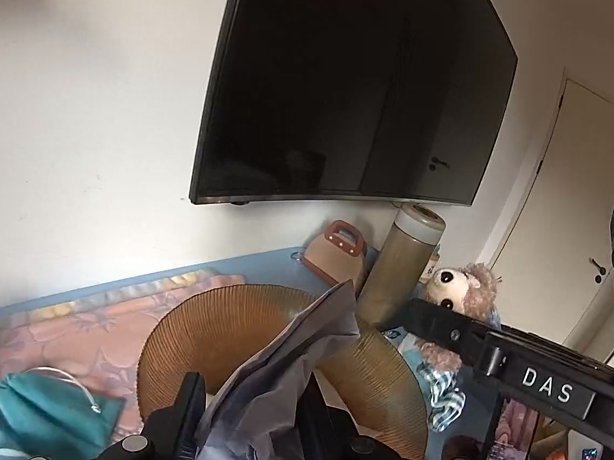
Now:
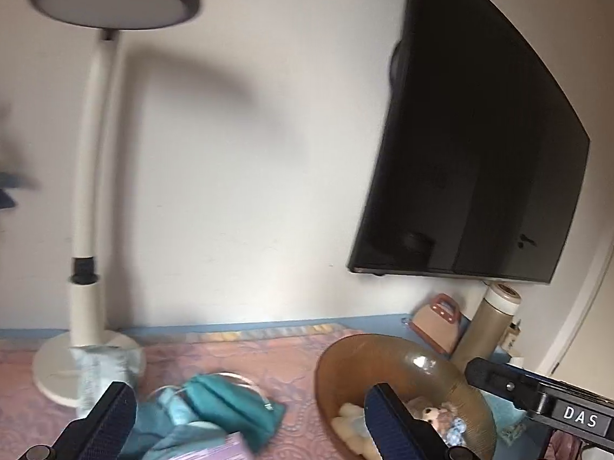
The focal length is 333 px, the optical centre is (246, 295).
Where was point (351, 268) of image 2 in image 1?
[194, 198]
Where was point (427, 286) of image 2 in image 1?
[324, 211]
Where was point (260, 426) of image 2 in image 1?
[84, 439]
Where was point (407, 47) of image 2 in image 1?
out of view
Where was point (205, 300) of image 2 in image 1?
[27, 269]
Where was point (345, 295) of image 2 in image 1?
[210, 234]
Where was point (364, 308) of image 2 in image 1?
[240, 247]
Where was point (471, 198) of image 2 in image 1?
[368, 98]
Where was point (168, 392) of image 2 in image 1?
out of view
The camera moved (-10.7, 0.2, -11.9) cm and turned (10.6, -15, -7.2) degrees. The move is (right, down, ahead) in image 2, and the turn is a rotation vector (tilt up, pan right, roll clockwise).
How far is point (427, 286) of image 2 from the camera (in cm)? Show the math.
In image 1: (324, 211)
Lens distortion: too large to triangulate
Depth by eye ≈ 70.0 cm
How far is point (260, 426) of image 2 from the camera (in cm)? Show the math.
In image 1: (84, 439)
Lens distortion: too large to triangulate
Depth by eye ≈ 36.5 cm
